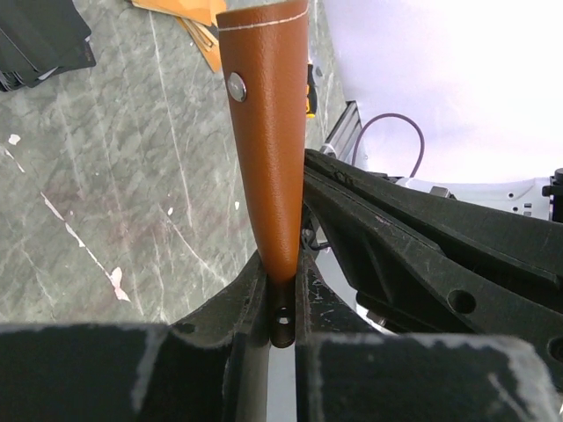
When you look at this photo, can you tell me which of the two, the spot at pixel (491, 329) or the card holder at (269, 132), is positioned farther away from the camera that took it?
spot at pixel (491, 329)
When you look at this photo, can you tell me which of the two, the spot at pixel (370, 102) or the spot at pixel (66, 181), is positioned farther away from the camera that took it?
spot at pixel (370, 102)
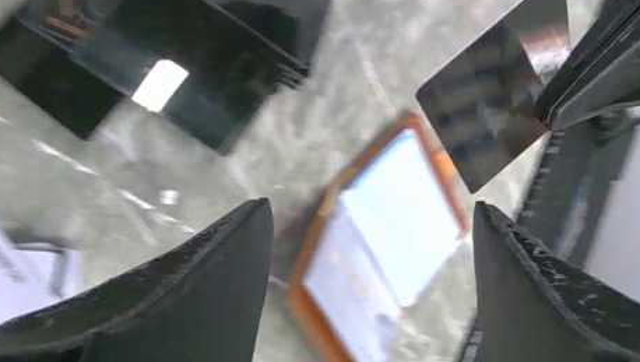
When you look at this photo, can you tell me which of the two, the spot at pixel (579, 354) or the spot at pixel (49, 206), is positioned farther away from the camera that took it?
spot at pixel (49, 206)
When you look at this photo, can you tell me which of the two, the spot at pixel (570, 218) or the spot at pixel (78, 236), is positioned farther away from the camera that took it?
spot at pixel (570, 218)
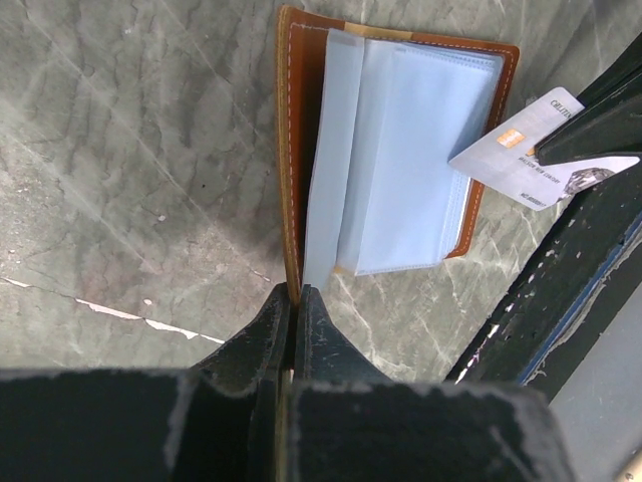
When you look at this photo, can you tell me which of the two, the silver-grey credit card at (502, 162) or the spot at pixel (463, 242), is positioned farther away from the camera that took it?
spot at pixel (463, 242)
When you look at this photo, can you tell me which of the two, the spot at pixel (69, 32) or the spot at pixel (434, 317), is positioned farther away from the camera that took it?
spot at pixel (434, 317)
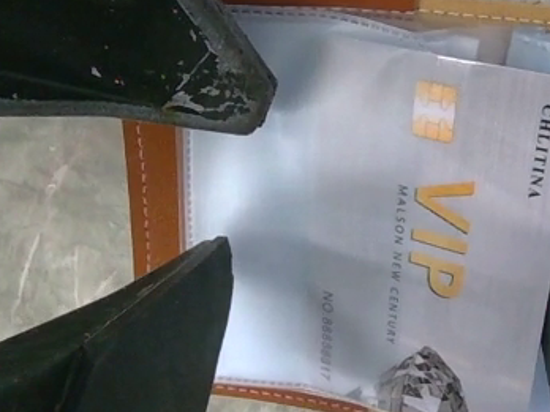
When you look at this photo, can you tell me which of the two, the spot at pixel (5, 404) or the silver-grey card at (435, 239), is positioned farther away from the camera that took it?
silver-grey card at (435, 239)
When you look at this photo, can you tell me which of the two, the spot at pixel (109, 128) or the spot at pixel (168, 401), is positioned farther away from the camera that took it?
spot at pixel (109, 128)
